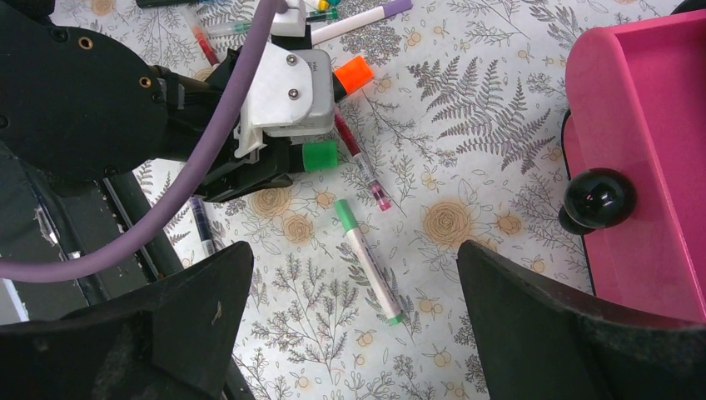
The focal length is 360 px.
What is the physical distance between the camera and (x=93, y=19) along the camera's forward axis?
1.361 feet

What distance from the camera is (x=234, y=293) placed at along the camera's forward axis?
0.414 feet

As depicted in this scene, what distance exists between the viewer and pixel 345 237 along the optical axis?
1.121 ft

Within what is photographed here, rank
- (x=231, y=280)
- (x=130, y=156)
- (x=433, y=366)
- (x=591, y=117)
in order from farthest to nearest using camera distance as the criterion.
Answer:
(x=433, y=366) → (x=591, y=117) → (x=130, y=156) → (x=231, y=280)

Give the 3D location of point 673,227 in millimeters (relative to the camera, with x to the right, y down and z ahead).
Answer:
(135, 10, 151)

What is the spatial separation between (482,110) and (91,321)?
353 millimetres

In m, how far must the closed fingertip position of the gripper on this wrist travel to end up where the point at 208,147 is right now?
0.07

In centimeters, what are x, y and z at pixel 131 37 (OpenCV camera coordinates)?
(-25.6, -18.9, 40.5)

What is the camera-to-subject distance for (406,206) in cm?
34.2

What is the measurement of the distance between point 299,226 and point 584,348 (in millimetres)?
298

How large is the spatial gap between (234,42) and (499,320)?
15.61 inches

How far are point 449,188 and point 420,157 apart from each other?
0.135ft

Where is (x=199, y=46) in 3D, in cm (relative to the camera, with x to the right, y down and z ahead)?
(-17.4, -17.4, 39.5)

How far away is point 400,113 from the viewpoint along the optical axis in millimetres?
359

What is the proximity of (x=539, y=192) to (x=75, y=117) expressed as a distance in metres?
0.34

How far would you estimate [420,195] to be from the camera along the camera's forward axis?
34.2 centimetres

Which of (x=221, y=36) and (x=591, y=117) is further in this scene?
(x=221, y=36)

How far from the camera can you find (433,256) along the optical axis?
331 millimetres

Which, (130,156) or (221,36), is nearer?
(130,156)

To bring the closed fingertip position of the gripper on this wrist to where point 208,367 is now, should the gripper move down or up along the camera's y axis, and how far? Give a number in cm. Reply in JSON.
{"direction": "down", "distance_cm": 3.0}

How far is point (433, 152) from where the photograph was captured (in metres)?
0.35

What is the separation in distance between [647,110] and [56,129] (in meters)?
0.29

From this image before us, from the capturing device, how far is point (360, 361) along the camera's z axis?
1.050ft

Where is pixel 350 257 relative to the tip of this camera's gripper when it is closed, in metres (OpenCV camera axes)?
(-0.005, 0.031, 0.189)

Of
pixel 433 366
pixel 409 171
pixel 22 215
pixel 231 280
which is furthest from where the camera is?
pixel 22 215

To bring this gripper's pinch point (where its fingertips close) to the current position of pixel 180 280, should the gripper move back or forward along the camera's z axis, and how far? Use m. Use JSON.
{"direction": "back", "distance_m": 0.051}

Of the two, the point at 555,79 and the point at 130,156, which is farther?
the point at 555,79
